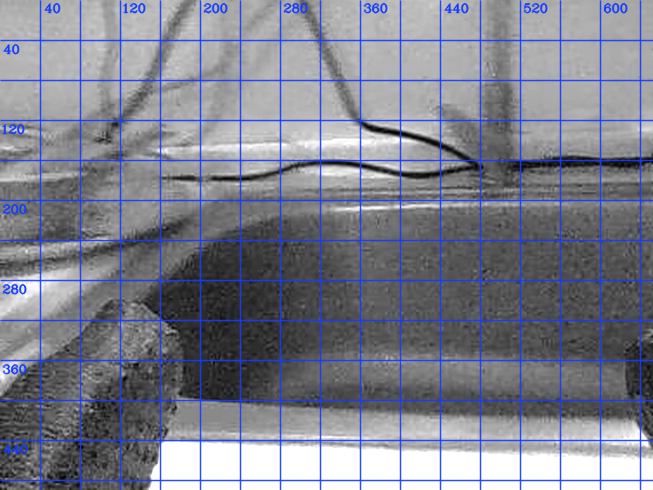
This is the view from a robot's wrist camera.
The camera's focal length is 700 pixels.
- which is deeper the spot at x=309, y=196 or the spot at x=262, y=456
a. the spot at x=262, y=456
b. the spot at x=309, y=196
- b
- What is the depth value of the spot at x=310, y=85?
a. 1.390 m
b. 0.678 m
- b
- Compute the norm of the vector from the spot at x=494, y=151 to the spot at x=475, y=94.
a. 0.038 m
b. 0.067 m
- b
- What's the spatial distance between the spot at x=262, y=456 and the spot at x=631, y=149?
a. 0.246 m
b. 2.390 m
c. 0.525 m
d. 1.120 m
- c
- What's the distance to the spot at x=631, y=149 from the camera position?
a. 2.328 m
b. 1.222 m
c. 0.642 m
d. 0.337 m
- c
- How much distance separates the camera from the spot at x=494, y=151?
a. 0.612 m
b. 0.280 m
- a
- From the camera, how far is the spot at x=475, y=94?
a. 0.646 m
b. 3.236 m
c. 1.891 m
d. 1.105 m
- a
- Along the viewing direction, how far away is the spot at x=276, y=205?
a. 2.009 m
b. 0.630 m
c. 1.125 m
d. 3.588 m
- b
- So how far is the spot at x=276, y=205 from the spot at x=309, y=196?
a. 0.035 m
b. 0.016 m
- a
